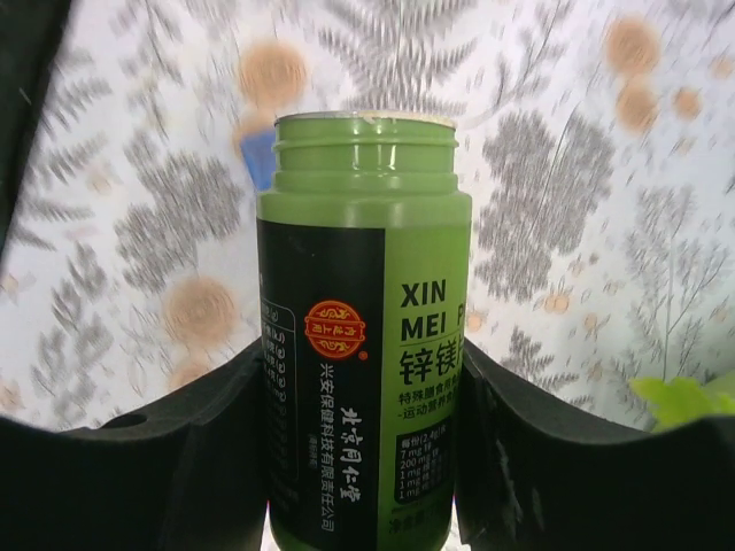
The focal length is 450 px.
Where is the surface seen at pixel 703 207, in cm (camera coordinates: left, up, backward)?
(-22.9, 5.0, -30.4)

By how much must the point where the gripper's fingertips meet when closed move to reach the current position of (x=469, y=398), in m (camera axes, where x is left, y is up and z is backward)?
(-0.025, -0.008, 0.044)

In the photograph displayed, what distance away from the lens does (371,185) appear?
0.083 metres

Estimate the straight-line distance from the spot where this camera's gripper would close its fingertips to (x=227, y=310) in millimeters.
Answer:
137

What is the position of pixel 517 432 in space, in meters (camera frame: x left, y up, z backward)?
(-0.024, -0.025, -0.073)

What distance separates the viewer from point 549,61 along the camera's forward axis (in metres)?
0.291

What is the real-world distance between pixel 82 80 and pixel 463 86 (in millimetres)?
224

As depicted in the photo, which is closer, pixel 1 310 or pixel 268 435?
pixel 268 435

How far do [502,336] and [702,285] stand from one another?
0.484ft

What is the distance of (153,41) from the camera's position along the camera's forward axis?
258 mm

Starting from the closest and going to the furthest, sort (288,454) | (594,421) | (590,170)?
1. (594,421)
2. (288,454)
3. (590,170)

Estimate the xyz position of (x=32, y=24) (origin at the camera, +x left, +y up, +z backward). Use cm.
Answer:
(18.8, 14.4, -25.1)

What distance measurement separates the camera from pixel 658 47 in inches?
11.88

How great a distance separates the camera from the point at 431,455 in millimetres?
98

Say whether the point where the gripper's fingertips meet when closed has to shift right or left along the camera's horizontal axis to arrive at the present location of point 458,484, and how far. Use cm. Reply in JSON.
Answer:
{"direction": "right", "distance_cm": 2.6}

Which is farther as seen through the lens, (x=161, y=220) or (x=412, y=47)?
(x=412, y=47)

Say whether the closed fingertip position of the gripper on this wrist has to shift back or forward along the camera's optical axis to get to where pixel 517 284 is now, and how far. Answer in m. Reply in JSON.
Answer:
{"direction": "forward", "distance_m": 0.136}

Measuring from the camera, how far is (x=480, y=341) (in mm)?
281

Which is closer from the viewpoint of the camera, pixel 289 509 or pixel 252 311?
pixel 289 509

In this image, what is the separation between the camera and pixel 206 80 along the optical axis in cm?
26.1

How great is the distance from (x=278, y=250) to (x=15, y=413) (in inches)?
9.72

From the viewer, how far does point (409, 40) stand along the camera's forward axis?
278mm

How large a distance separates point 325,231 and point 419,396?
39mm

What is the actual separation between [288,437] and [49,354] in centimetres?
21.9

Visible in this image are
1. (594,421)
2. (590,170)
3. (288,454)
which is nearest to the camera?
(594,421)

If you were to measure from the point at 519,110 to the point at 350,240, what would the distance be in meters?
0.249

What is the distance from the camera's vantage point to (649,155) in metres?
0.299
